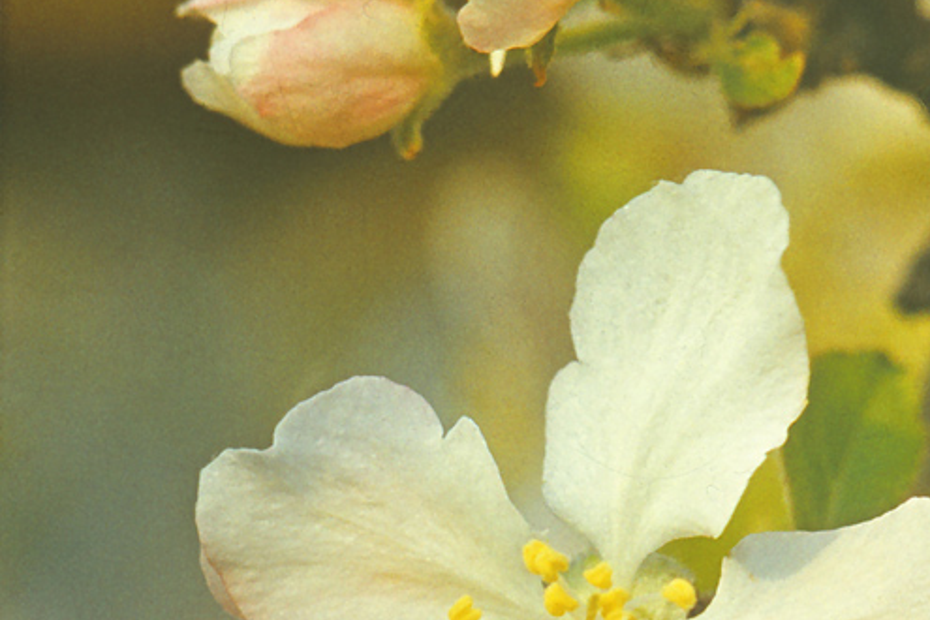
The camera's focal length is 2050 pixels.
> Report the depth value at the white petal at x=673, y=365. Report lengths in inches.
Looks like 3.8in.
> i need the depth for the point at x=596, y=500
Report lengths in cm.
Depth: 9.8cm.
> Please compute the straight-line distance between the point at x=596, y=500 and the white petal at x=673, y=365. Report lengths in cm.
My estimate is 0.8cm.
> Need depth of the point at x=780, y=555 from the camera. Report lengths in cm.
The depth is 9.5cm.
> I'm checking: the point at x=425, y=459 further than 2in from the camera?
Yes.
